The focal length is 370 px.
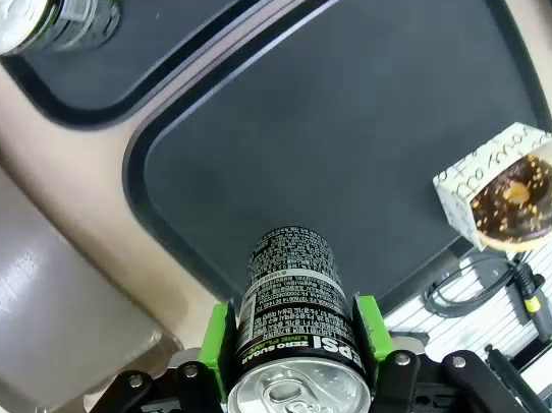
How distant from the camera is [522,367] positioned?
0.648 m

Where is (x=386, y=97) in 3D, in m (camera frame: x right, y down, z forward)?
(0.084, -0.084, 0.265)

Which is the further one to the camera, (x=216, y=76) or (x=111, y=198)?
(x=111, y=198)

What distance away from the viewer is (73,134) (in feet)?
0.801

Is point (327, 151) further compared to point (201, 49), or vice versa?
point (327, 151)

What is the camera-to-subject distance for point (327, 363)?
0.335 feet

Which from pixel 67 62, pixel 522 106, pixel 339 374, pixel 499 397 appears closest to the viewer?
pixel 499 397

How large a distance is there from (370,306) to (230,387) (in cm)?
6.0

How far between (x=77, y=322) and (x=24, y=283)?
0.208 feet

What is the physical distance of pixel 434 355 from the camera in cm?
60.4

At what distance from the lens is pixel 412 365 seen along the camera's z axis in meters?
0.095

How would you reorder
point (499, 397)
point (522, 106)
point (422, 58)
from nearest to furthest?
1. point (499, 397)
2. point (422, 58)
3. point (522, 106)

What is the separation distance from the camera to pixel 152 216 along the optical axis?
0.272 m

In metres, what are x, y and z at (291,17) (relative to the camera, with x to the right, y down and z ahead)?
(0.011, -0.132, 0.235)

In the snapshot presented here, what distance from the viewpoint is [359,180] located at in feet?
0.947

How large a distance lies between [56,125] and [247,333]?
8.65 inches

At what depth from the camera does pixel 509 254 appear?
1.732ft

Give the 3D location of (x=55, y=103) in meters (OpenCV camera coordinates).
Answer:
(-0.162, -0.076, 0.231)

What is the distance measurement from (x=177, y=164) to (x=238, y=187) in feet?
0.161

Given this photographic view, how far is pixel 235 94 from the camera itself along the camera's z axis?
0.823 feet

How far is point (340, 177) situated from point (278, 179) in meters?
0.049

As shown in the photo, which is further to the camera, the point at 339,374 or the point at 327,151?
the point at 327,151

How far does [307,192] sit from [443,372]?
20.3 centimetres
